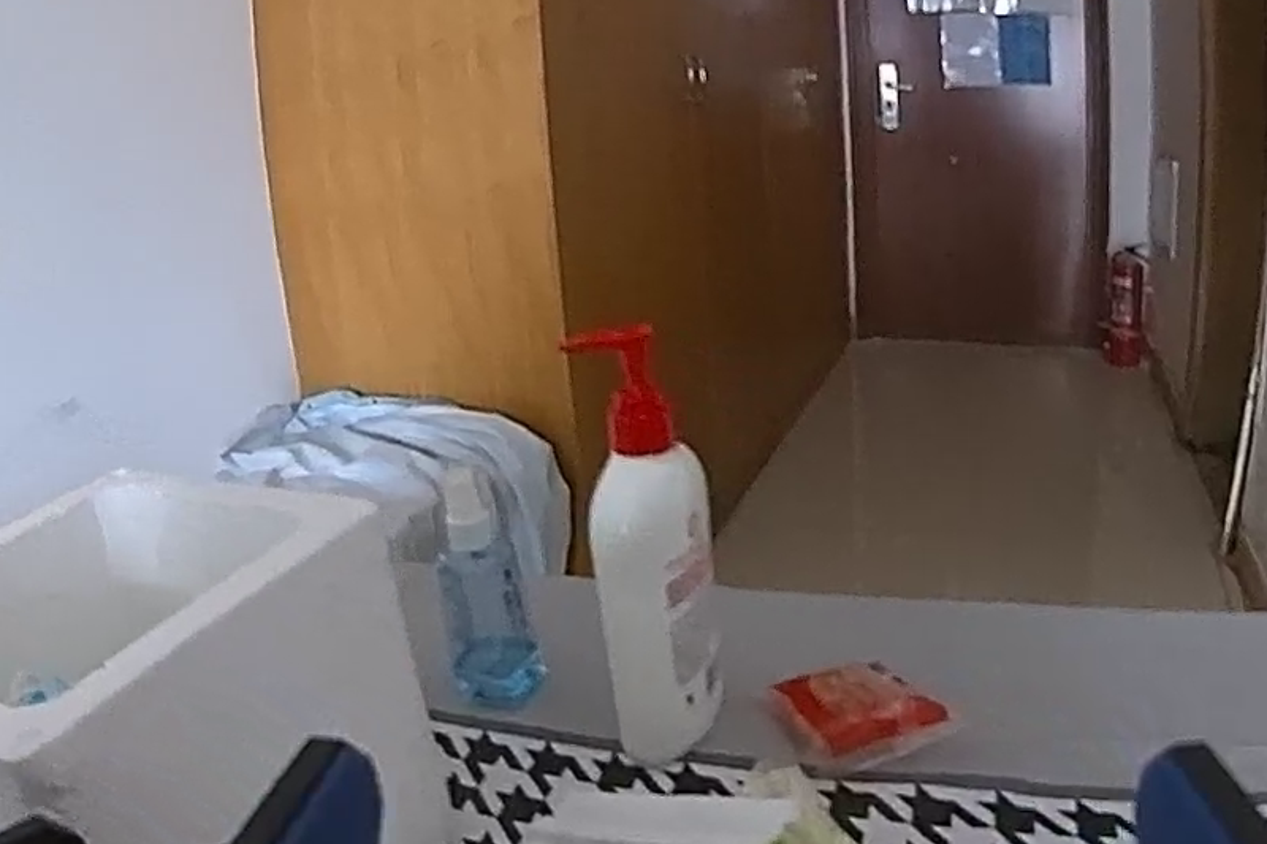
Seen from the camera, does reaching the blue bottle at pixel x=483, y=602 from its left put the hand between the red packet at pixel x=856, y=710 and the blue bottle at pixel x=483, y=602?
no
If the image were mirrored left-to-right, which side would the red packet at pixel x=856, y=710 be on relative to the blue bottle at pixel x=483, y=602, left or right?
left
